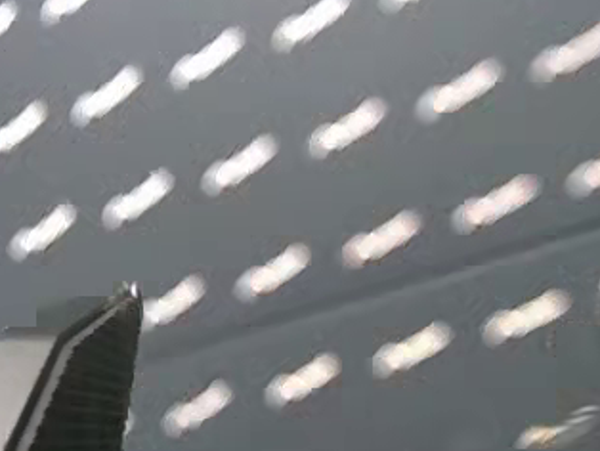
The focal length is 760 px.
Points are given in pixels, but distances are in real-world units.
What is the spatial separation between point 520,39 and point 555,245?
0.044 metres

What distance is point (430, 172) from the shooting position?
0.161 m

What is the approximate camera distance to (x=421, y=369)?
0.159 m

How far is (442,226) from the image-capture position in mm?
160

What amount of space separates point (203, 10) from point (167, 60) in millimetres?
14

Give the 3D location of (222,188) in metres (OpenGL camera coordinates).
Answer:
(-0.017, 0.008, -0.169)

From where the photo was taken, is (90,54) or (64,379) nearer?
(64,379)

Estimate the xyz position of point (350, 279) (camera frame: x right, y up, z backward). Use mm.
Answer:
(11, -12, -163)

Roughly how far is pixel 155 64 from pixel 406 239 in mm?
69

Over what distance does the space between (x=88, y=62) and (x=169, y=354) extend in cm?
7.0

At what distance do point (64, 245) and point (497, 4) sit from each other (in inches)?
4.33

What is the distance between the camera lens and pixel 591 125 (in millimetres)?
154

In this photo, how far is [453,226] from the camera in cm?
15.9

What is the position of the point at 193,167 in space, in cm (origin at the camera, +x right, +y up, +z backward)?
(-2.4, 1.3, -17.0)

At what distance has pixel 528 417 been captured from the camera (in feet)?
0.508

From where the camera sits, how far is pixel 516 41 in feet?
0.516

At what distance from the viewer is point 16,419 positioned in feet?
0.217

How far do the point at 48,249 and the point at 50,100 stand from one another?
35 mm

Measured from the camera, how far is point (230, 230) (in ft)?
0.552

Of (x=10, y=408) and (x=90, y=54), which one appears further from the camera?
(x=90, y=54)

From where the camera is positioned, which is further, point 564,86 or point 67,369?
point 564,86
